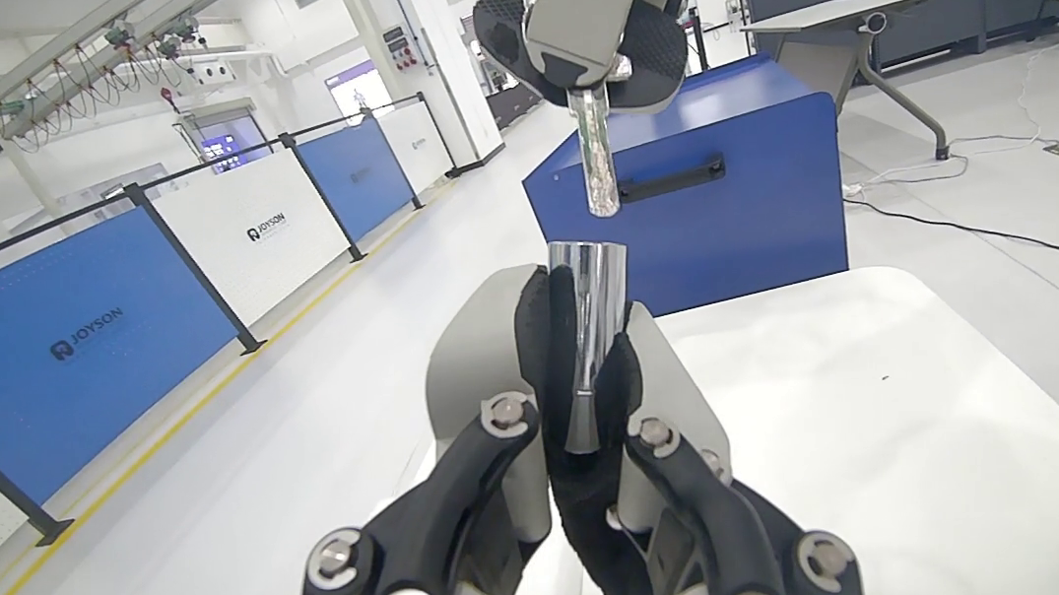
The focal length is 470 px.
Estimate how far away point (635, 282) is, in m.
0.693
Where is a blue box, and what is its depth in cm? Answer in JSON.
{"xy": [748, 139], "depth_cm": 57.1}
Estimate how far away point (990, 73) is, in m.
2.937
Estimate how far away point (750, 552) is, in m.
0.070
